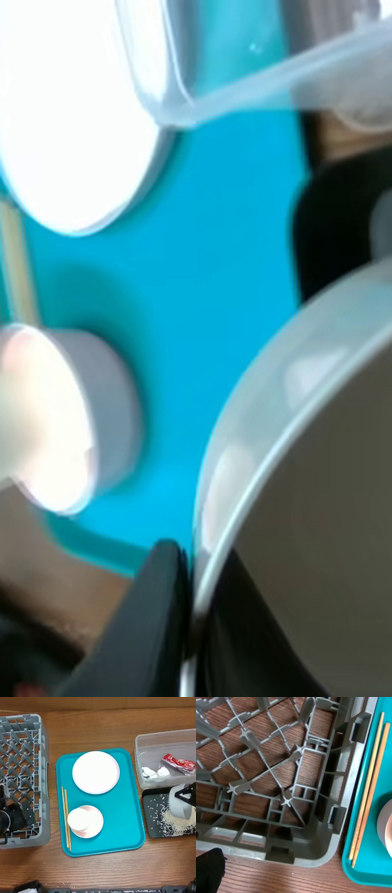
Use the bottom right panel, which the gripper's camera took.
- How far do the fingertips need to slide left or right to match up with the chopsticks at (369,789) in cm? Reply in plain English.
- Looks like 9.5 centimetres to the right.
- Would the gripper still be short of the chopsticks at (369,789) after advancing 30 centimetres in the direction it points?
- no
